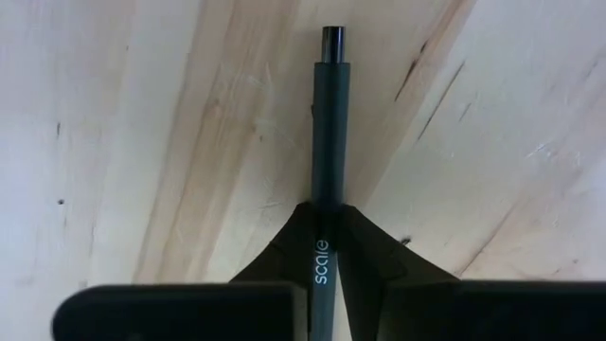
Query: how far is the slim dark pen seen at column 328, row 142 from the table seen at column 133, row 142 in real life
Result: 0.061 m
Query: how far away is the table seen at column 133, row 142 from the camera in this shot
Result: 0.097 m
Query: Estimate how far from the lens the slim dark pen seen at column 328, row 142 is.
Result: 0.089 m
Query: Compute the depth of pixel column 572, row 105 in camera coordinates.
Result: 0.086 m
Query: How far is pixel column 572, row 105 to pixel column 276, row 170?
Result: 0.087 m
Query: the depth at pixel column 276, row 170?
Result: 0.098 m
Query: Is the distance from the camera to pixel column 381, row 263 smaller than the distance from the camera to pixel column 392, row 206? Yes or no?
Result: yes
